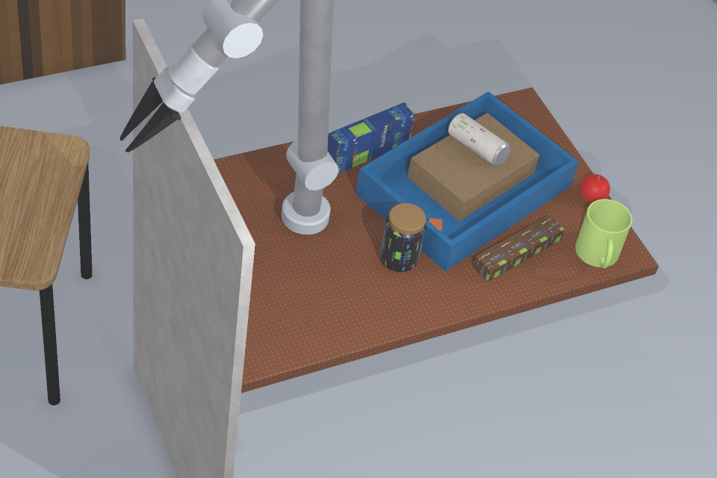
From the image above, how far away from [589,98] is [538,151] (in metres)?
1.24

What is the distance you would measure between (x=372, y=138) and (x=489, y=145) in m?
0.24

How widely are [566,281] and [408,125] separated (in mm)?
470

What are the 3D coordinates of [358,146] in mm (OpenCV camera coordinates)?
(1, -190, 2969)

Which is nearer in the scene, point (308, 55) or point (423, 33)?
point (308, 55)

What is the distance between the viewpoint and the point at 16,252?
3.03 metres

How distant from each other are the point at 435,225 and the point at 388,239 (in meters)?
0.14

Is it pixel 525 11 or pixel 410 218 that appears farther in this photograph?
pixel 525 11

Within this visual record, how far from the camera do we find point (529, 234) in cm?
289.5

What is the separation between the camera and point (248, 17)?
236.3cm

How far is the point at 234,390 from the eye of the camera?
260.9 centimetres

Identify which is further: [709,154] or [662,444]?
[709,154]

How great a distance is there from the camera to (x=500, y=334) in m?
3.62

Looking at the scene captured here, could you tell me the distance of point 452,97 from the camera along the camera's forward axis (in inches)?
164.48

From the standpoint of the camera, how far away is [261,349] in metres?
2.68

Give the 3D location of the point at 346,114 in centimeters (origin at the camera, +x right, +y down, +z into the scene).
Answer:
(-3.3, -35.0, 408.1)

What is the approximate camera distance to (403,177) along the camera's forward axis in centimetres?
300.6
